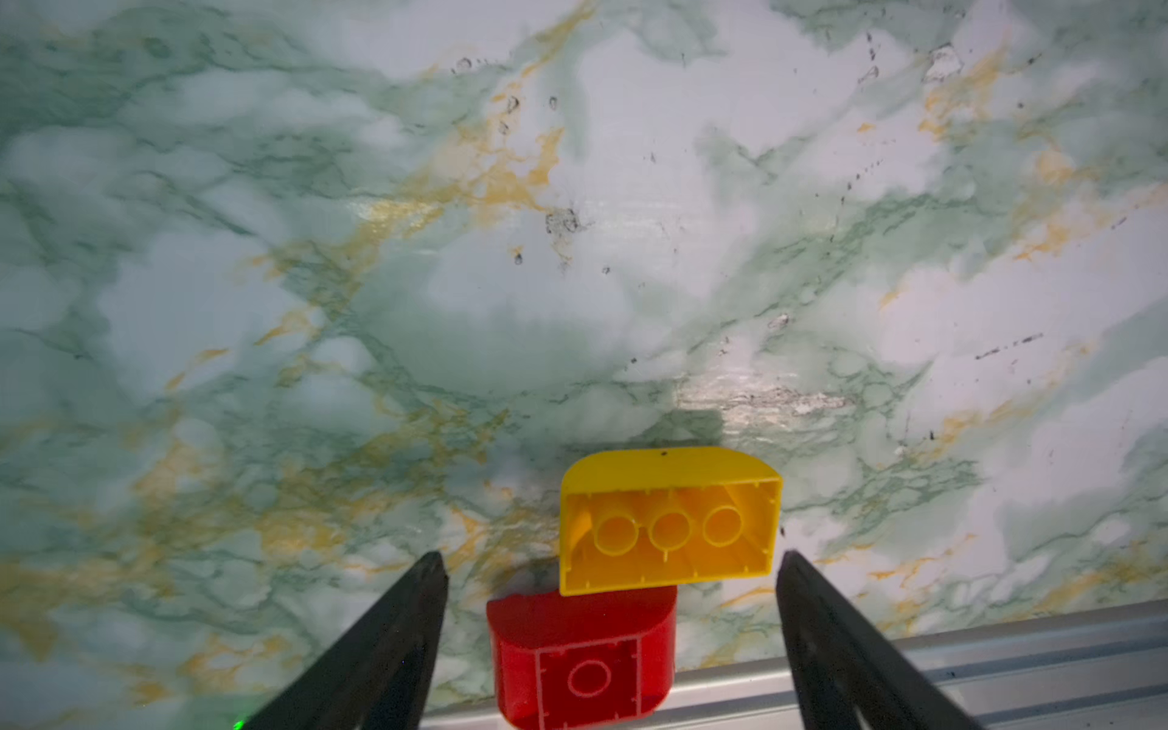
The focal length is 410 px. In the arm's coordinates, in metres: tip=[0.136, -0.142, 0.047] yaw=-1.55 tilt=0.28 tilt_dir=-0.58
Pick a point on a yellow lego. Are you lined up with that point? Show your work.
Yellow lego: pixel (670, 517)
Going straight down, the gripper lands at: (591, 514)
Gap right in the picture ≈ 0.023 m
Gap up in the picture ≈ -0.003 m
Picture right, in the arm's axes = (cos(yaw), sin(yaw)) = (cos(-1.55), sin(-1.55)) = (0.021, -1.000)
Picture up, in the arm's axes = (-sin(yaw), cos(yaw)) = (1.000, 0.021)
Move = gap right * picture right + gap up * picture up = 0.023 * (0.021, -1.000) + (-0.003) * (1.000, 0.021) = (-0.003, -0.023) m
Target = tip + move = (0.136, -0.142) + (-0.003, -0.023) = (0.133, -0.165) m
Length of the move = sqrt((-0.003)^2 + (-0.023)^2) = 0.023 m
Lined up (within 0.02 m)? 0.023 >= 0.02, so no
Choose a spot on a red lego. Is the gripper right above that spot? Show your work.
Red lego: pixel (581, 657)
Going straight down, the gripper lands at: (591, 514)
Gap right in the picture ≈ -0.004 m
Gap up in the picture ≈ -0.046 m
Picture right, in the arm's axes = (cos(yaw), sin(yaw)) = (cos(-1.55), sin(-1.55)) = (0.021, -1.000)
Picture up, in the arm's axes = (-sin(yaw), cos(yaw)) = (1.000, 0.021)
Move = gap right * picture right + gap up * picture up = -0.004 * (0.021, -1.000) + (-0.046) * (1.000, 0.021) = (-0.046, 0.003) m
Target = tip + move = (0.136, -0.142) + (-0.046, 0.003) = (0.090, -0.139) m
Length of the move = sqrt((-0.046)^2 + 0.003^2) = 0.046 m
Lined up (within 0.02 m)? 0.046 >= 0.02, so no
